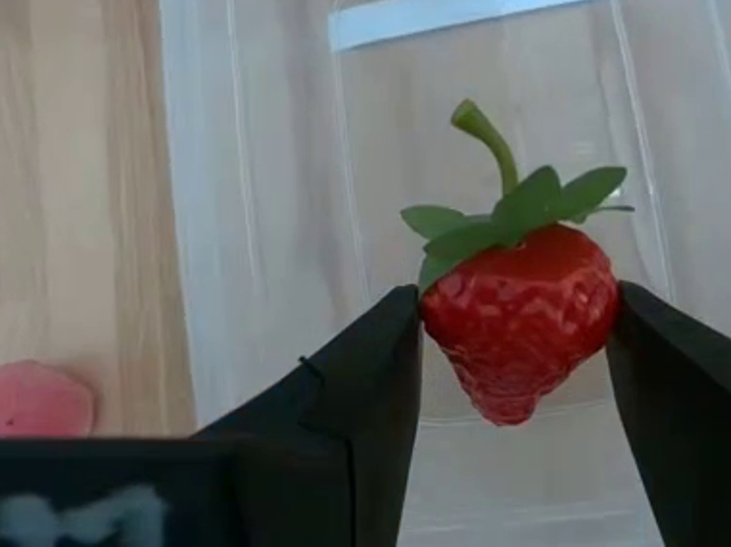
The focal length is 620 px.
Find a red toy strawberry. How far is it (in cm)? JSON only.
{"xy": [517, 275], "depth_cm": 9.2}
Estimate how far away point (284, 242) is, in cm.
17.7
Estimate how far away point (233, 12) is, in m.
0.190
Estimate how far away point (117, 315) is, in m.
0.185
